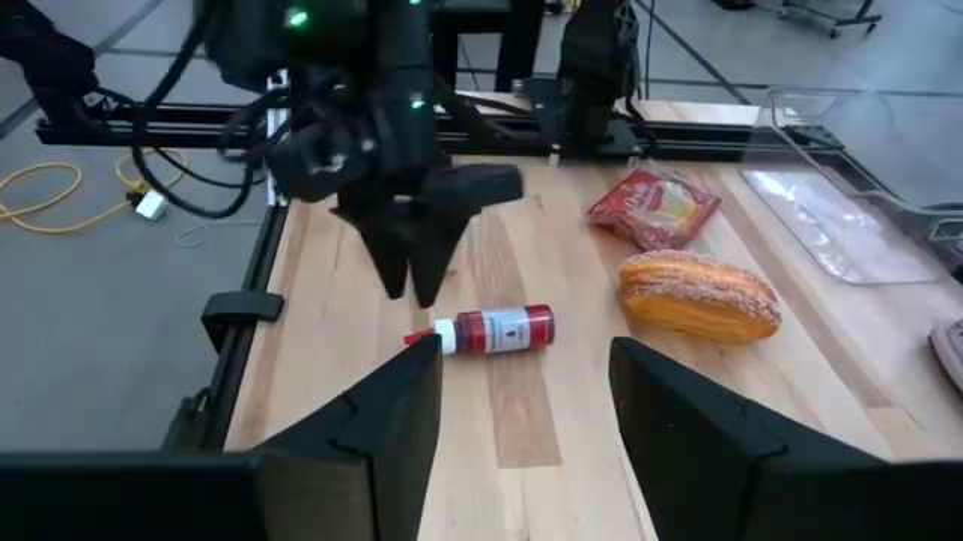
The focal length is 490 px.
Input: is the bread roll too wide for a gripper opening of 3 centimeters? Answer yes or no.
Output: Yes.
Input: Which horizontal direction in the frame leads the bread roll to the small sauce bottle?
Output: Left.
